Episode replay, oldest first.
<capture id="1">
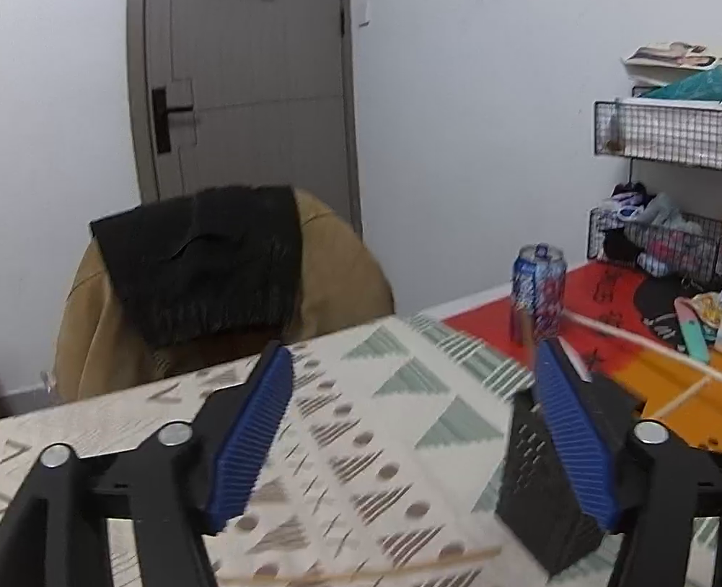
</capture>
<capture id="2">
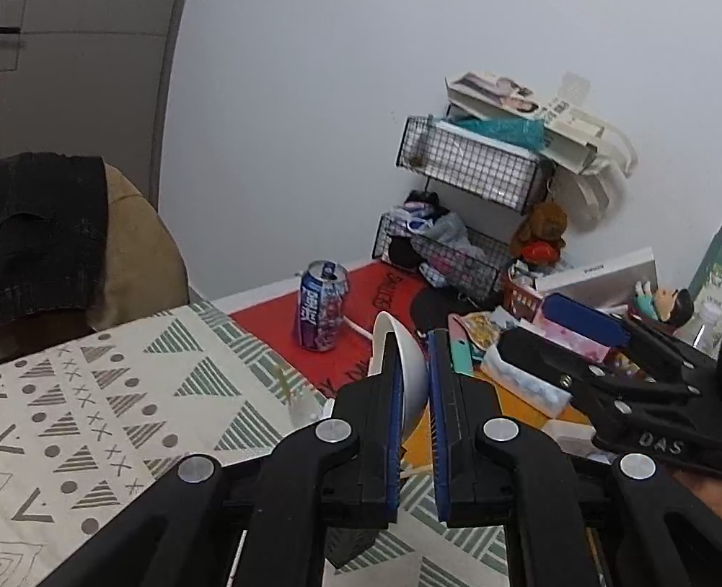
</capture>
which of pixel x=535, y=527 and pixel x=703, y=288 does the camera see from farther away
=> pixel x=703, y=288
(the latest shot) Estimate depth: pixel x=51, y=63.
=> 109.8cm
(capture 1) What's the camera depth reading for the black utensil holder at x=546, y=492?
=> 22.9cm
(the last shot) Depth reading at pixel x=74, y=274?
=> 50.9cm
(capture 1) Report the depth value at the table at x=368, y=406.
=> 42.8cm
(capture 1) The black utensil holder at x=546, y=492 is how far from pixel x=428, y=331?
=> 32.5cm
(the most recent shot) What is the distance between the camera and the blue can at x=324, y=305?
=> 55.9cm
